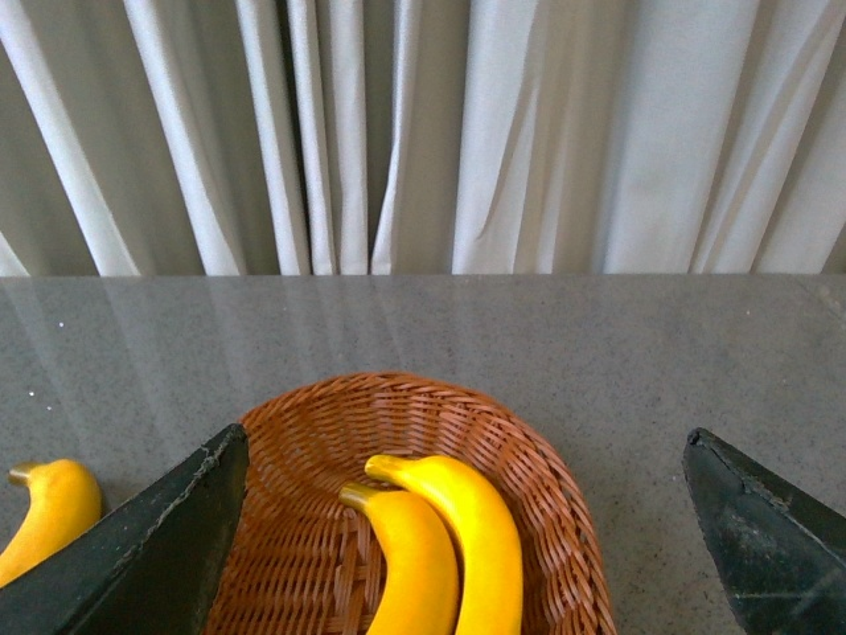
the banana near (418, 605) relative to gripper (centimeters) ... 1.1 to the left; 17.3 down; 7.4 forward
TCP approach distance the wicker basket near (304, 572) (centimeters) ... 12.1
end effector lateral offset to the wicker basket near (304, 572) (centimeters) ... 8.0 to the left
